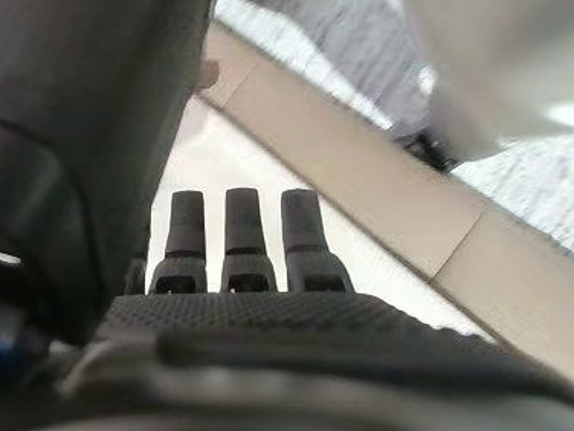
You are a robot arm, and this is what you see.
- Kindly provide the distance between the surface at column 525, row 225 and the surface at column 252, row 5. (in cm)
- 44.6 cm.
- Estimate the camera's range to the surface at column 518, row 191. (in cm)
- 63.4 cm.
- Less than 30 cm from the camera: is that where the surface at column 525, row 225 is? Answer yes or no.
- No.
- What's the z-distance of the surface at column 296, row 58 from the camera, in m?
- 0.652 m.
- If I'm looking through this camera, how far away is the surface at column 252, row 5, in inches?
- 25.7 in.
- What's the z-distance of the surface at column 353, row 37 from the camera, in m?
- 0.643 m.
